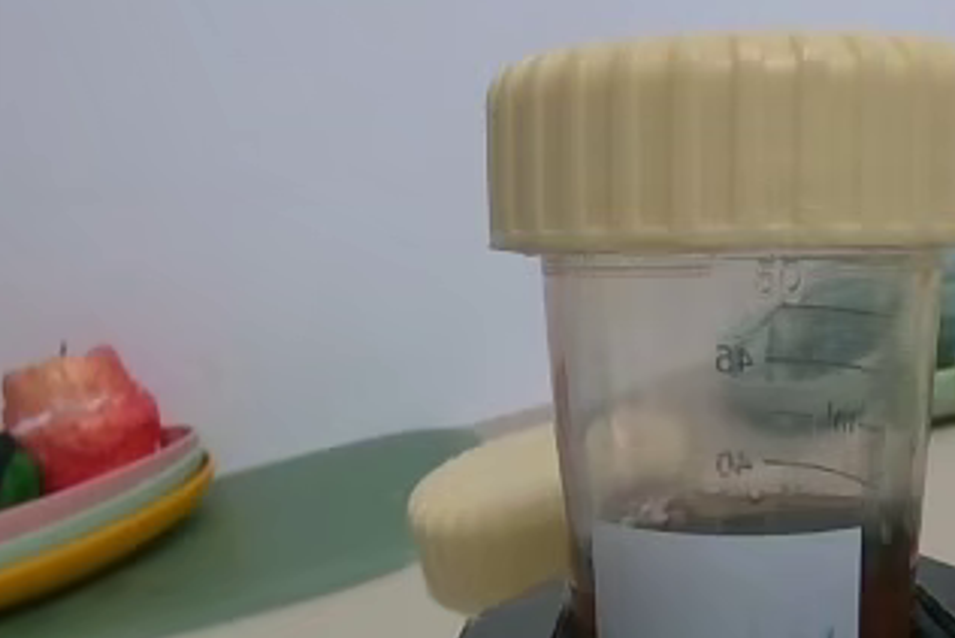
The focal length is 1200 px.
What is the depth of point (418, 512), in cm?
13.1
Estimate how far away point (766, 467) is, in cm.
7.2
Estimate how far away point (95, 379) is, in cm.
56.3
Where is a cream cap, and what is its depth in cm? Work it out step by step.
Location: (717, 140)
Endpoints: (740, 34), (744, 245)
Size in pixels = √((744 − 740)² + (245 − 34)²) = 211 px
Real size ≈ 1.1 cm
Depth = focal length × real size / size in pixels = 1200 × 1.1 / 211 = 6.3 cm
